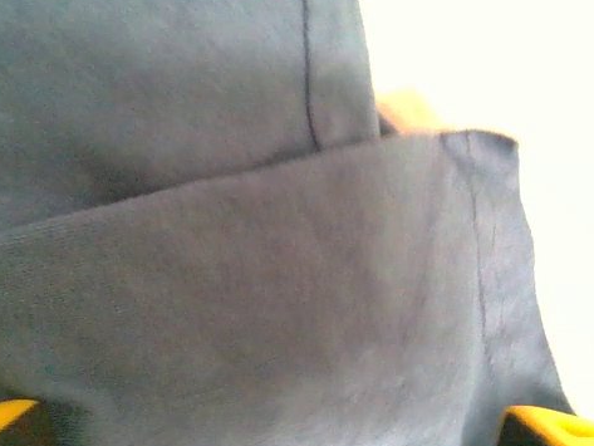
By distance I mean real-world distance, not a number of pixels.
The direct distance between pixel (88,212) and pixel (309,204) works out to 0.053 m.
From where the picture was taken, pixel (535,364) is about 0.169 m away.
The z-distance from the camera to pixel (191,337) is 0.105 m.
